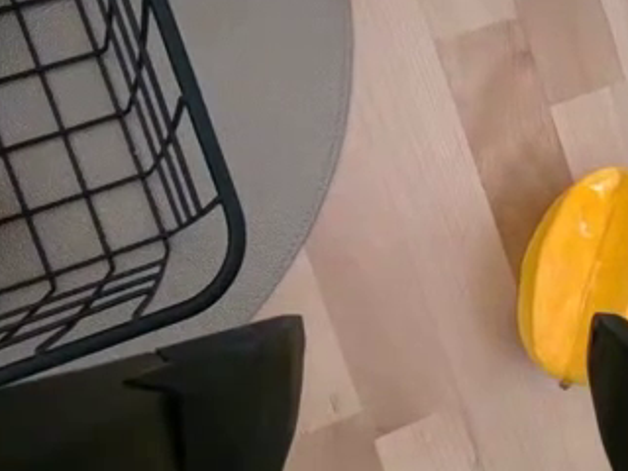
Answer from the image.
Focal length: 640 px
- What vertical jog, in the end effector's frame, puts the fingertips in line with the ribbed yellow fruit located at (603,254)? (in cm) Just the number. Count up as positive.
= -4.3
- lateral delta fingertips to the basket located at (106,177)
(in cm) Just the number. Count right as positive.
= -12.8
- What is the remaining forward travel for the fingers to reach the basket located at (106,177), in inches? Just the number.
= 7.0
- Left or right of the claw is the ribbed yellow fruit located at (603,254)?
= right
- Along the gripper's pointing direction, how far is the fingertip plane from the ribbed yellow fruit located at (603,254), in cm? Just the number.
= 16.1
